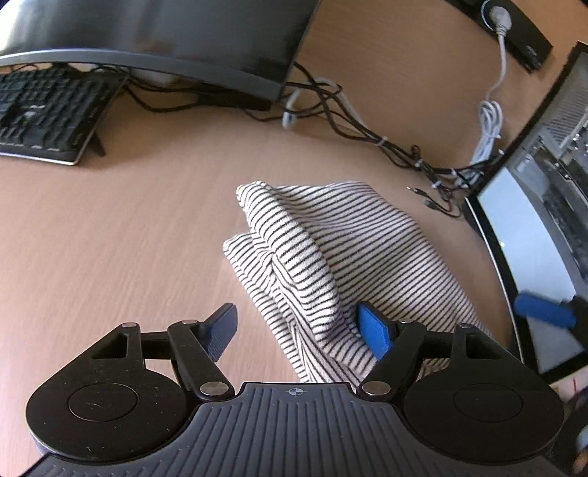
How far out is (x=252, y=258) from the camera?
18.3cm

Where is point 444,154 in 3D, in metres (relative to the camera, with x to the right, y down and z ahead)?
(0.265, -0.161, 0.426)

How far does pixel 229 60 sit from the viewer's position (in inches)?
7.29

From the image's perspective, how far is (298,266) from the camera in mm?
123

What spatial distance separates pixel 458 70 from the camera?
1.007 feet

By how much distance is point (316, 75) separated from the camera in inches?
13.56

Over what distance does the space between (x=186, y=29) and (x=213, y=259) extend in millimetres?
195

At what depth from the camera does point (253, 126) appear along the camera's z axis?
32.9 centimetres

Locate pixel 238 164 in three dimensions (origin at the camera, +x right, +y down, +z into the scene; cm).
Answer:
(-6.1, -8.2, 27.3)

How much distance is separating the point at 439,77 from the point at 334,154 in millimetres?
218

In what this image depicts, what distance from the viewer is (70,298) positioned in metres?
0.132

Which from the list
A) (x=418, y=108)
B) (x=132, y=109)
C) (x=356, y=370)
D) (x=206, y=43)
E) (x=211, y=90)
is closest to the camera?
(x=356, y=370)

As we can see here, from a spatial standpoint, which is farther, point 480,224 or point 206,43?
point 480,224

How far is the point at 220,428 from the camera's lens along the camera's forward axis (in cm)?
4.5

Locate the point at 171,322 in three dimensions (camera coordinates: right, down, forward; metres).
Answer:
(-0.080, 0.050, 0.155)

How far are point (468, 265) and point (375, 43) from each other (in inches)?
13.33

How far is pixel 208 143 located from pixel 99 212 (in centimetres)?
14.4

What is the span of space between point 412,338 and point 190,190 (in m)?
0.212

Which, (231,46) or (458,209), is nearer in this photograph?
(231,46)

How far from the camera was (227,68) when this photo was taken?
0.189m

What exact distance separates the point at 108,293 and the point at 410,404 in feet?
0.589

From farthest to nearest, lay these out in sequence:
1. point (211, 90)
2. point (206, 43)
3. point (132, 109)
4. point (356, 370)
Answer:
point (211, 90) > point (132, 109) > point (206, 43) > point (356, 370)

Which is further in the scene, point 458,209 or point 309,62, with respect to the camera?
point 458,209
